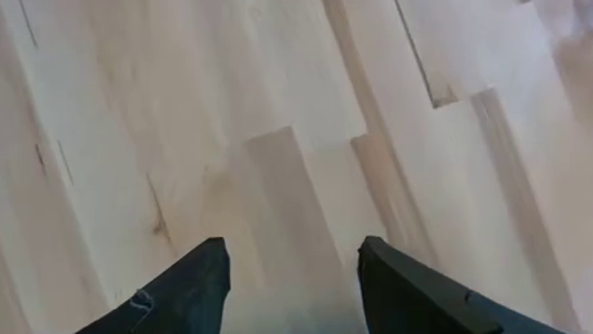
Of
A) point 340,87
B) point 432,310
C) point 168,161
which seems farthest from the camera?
point 340,87

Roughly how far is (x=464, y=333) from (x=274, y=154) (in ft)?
0.63

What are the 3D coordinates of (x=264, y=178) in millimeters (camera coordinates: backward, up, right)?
(-248, -7, -20)

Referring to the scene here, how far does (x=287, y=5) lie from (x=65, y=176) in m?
0.16

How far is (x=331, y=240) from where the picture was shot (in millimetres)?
253

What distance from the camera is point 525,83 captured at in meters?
0.28

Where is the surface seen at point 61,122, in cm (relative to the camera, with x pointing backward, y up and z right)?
(-23.1, 2.6, -13.4)

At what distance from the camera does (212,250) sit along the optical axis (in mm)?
93

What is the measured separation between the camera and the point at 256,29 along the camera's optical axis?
0.25 meters

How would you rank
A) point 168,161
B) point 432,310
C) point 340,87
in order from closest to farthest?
point 432,310, point 168,161, point 340,87

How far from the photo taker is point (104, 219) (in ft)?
0.76

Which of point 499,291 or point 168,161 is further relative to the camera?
point 499,291

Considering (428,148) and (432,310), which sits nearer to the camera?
(432,310)

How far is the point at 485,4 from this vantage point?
0.28 m

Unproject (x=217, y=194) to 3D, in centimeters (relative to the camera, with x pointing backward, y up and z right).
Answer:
(-24.3, -1.6, -4.6)

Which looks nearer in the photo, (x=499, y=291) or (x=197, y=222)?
(x=197, y=222)

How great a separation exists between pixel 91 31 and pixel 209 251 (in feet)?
0.66

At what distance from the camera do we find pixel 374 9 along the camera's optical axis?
0.27 meters

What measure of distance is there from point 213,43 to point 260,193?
9.2 centimetres

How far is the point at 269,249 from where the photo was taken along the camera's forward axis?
0.25 meters

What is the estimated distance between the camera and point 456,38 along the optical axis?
0.902 ft

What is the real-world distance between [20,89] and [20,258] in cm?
9.5
